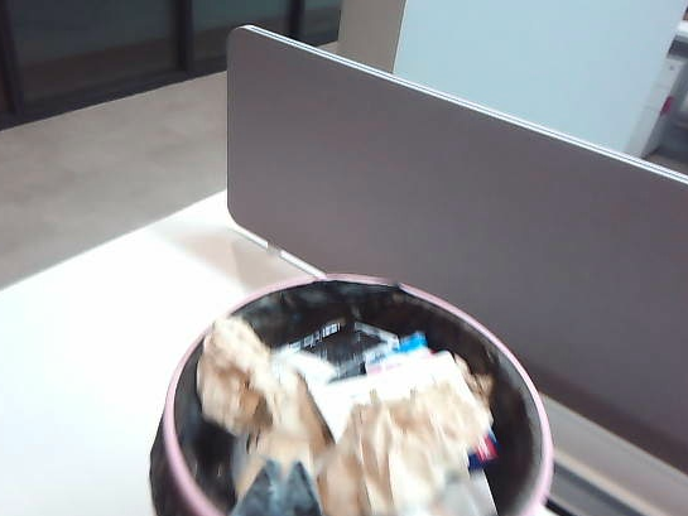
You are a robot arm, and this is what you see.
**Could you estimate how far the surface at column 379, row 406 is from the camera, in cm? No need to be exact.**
35 cm.

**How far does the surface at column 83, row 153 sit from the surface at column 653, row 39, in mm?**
2355 mm.

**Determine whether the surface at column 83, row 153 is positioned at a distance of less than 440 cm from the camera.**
Yes.

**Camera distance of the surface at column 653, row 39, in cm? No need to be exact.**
183 cm.

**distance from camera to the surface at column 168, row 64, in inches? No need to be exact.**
137 in.

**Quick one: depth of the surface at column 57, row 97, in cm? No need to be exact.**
297 cm.

